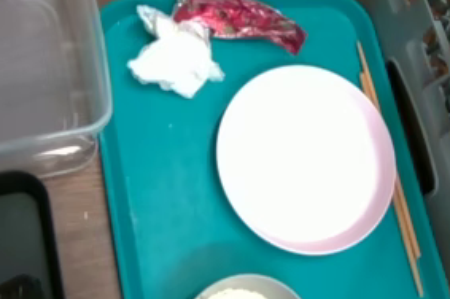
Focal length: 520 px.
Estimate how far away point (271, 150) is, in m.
0.506
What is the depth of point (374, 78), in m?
0.573
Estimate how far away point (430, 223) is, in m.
0.552
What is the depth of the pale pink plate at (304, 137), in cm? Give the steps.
True span: about 18.6 cm
Edge pixels: (306, 66), (306, 253)
Span in pixels = 253 - 66 = 187 px
Distance from the camera = focal length * true span / span in pixels = 520 * 18.6 / 187 = 51.7 cm
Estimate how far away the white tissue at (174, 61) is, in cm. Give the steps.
True span: about 6.7 cm
Edge pixels: (165, 88), (188, 21)
Span in pixels = sqrt((188 - 165)^2 + (88 - 21)^2) = 71 px
Distance from the camera = focal length * true span / span in pixels = 520 * 6.7 / 71 = 49.1 cm
